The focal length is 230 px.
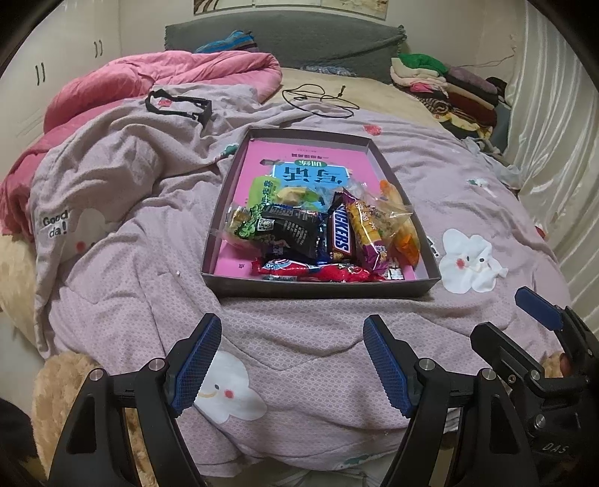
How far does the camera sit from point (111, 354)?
15.7 cm

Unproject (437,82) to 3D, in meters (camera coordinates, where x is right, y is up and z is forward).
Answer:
(1.046, 1.272, 1.079)

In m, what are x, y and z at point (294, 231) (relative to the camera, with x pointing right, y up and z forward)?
(0.000, 0.020, 0.188)

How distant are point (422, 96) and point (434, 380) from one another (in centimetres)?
184.3

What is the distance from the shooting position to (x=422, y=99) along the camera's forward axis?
1180mm

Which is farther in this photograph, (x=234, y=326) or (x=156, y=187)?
(x=156, y=187)

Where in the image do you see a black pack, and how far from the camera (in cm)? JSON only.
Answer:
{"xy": [292, 229], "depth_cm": 18.8}

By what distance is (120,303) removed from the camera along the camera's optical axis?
0.187 meters

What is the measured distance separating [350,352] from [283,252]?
10.7 centimetres

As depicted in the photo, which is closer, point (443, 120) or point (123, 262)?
point (123, 262)

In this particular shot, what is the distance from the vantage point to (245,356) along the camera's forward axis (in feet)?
0.563

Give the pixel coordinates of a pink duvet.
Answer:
(157, 75)

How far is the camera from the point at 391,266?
0.233 meters

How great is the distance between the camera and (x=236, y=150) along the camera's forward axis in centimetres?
30.5

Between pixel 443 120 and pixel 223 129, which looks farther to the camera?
pixel 443 120

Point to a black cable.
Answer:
(318, 99)

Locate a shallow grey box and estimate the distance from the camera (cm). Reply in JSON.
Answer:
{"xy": [318, 289], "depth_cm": 18.9}

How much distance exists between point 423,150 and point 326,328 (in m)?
0.476

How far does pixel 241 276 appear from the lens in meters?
0.213

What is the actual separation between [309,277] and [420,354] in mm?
132

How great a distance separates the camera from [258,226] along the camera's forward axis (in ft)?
0.615
